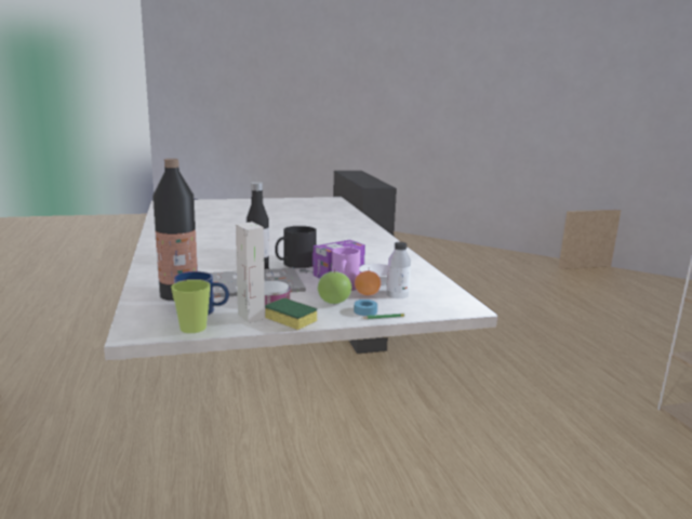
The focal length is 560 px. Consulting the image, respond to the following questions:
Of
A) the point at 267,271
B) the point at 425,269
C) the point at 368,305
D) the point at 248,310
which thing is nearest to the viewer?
the point at 248,310

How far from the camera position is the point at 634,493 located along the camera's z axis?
183.8 centimetres

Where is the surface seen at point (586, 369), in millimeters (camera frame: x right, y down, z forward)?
(1147, 523, 2663)

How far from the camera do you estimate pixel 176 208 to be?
1.19 meters

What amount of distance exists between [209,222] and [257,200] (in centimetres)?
61.3

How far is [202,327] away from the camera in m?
1.10

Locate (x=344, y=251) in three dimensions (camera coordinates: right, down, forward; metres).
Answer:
(-0.004, -0.020, 1.385)

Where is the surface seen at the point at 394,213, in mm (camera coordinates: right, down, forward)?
(221, -211, 2565)

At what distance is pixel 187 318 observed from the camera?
1.08m

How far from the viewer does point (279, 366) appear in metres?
2.60

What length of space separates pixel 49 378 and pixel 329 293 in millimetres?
1779

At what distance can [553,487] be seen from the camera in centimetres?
185.6

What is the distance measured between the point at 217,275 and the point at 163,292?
17.6 cm

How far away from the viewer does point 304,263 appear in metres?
1.50

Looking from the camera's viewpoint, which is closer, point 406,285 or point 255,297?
point 255,297

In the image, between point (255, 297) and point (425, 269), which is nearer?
point (255, 297)

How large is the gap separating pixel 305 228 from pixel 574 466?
128.9 centimetres

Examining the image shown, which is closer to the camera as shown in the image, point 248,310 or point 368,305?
point 248,310

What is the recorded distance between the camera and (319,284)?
1.25 metres

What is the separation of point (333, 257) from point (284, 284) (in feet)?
0.47

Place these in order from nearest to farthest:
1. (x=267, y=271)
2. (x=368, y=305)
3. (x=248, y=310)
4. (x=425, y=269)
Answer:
(x=248, y=310) < (x=368, y=305) < (x=267, y=271) < (x=425, y=269)

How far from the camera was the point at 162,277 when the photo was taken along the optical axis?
4.078 feet

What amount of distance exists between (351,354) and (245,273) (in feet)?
5.54
